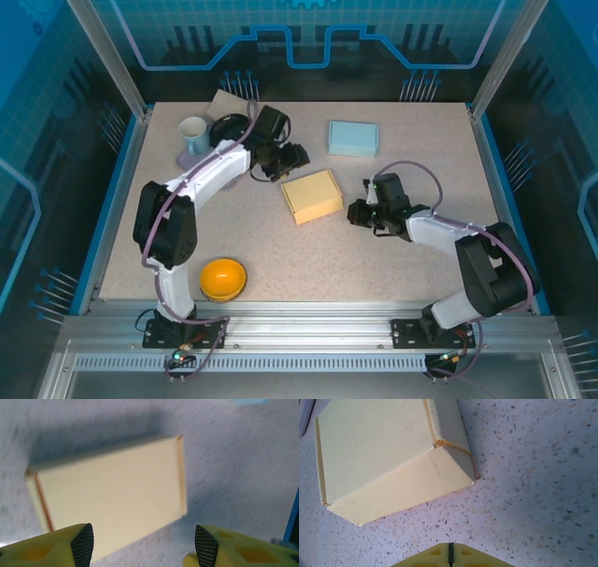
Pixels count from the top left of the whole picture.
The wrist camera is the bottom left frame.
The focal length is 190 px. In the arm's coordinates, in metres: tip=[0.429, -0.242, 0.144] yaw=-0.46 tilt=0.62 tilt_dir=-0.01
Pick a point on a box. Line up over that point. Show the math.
Box: at (112, 493)
Spot straight below the gripper: (89, 484)
Gap right in the image: about 0.021 m
Gap up in the image: about -0.012 m
Image right, in the arm's axes = (cos(yaw), sin(yaw)) = (cos(-0.46), sin(-0.46)) = (0.896, -0.444)
Image up, in the arm's axes = (-sin(yaw), cos(yaw)) = (0.444, 0.896)
Move = gap right * image right + gap up * image up = 0.021 * (0.896, -0.444) + (-0.012) * (0.444, 0.896) = (0.013, -0.020) m
Goal = tip + move = (0.429, -0.242) + (0.013, -0.020) = (0.442, -0.262) m
Distance to move = sqrt(0.013^2 + (-0.020)^2) = 0.024 m
Lined up already (within 0.02 m)? 0.024 >= 0.02, so no
